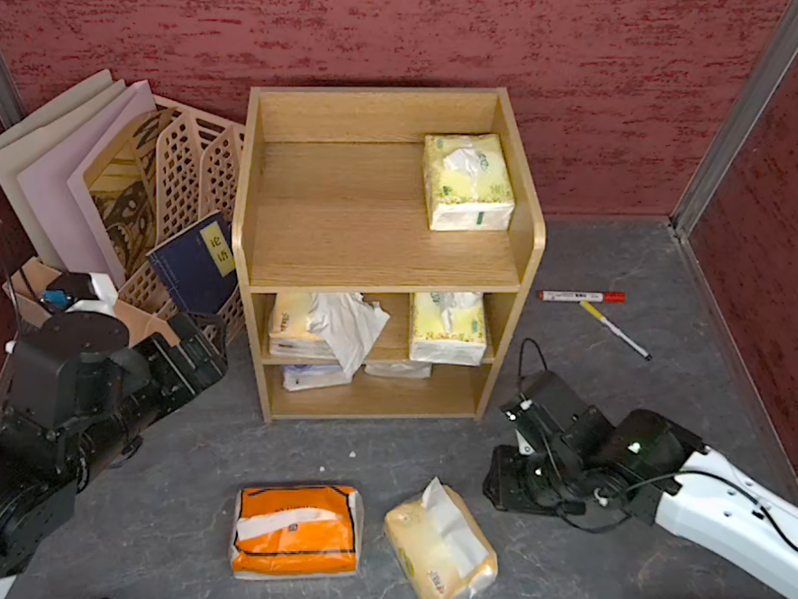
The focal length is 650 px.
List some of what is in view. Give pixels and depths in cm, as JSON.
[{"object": "green yellow tissue pack", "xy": [469, 186], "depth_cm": 74.8}, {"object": "lower left tissue pack", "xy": [345, 328], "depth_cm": 80.6}, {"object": "orange tissue pack", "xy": [276, 532], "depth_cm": 78.9}, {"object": "cream tissue pack", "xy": [440, 550], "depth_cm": 79.7}, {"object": "wooden two-tier shelf", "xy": [388, 240], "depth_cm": 76.6}, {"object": "flat white tissue pack", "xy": [293, 376], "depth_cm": 94.7}]
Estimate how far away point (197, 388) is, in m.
0.552
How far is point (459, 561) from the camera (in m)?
0.787
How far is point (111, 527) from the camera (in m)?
0.871
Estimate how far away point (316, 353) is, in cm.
82.3
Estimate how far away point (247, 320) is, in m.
0.766
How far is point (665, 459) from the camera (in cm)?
53.0
